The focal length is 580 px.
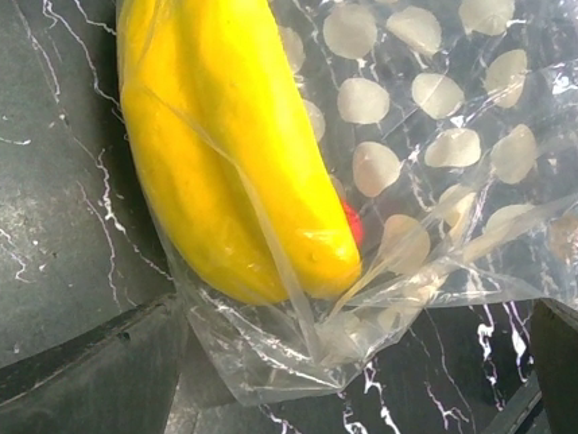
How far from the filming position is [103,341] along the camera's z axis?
112 millimetres

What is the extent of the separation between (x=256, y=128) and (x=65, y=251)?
0.084m

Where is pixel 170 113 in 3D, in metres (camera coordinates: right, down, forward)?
(-0.041, -0.036, 0.216)

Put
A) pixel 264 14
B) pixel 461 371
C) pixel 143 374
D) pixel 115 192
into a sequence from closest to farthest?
pixel 143 374
pixel 264 14
pixel 115 192
pixel 461 371

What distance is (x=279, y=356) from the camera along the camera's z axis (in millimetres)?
252

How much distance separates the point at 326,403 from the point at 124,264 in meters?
0.117

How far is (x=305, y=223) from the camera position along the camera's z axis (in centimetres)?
21.1

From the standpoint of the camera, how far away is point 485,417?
0.354 meters

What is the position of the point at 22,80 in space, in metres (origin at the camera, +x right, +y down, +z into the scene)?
(-0.098, -0.050, 0.231)

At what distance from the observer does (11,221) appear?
0.216 metres

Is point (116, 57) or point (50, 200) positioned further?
point (116, 57)

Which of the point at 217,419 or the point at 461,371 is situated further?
the point at 461,371

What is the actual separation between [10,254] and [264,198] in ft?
0.292

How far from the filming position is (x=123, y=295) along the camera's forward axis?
0.233m

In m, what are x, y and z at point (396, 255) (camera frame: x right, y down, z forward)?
(0.042, 0.015, 0.223)

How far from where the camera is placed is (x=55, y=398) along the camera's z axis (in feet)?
0.301

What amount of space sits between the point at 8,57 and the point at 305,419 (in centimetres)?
19.2

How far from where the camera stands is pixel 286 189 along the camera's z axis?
0.683ft

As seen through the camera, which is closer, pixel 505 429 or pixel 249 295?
pixel 249 295

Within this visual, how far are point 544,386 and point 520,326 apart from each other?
0.295 metres

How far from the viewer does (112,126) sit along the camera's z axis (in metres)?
0.249

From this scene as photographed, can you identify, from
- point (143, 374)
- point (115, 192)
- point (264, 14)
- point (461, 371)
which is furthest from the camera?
point (461, 371)
